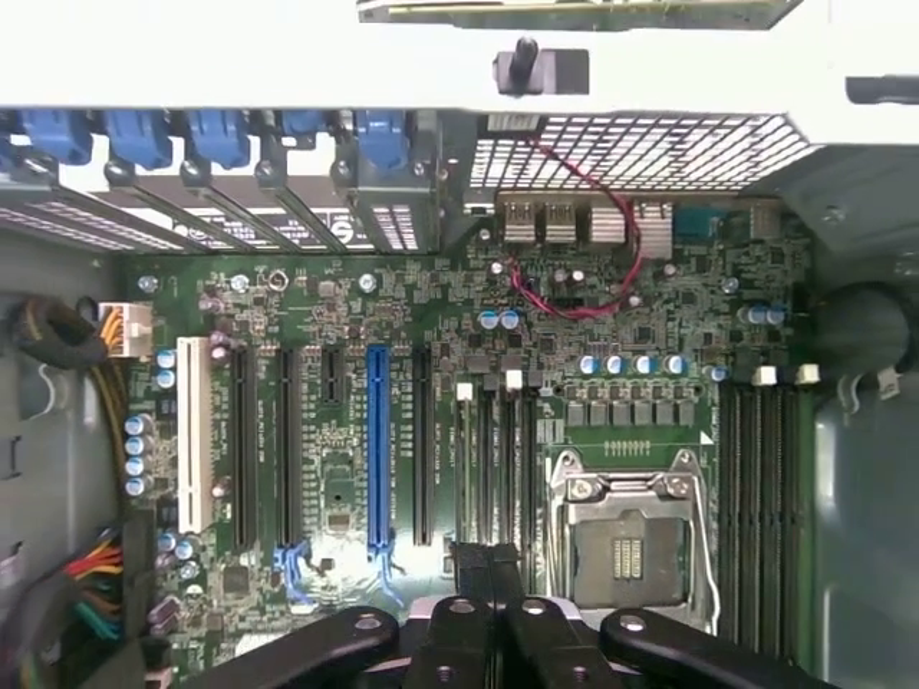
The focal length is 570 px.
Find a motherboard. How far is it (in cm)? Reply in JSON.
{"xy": [352, 415], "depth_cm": 26.7}
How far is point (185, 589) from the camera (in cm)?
26.5
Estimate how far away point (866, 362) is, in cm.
24.2
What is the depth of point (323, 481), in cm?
26.7
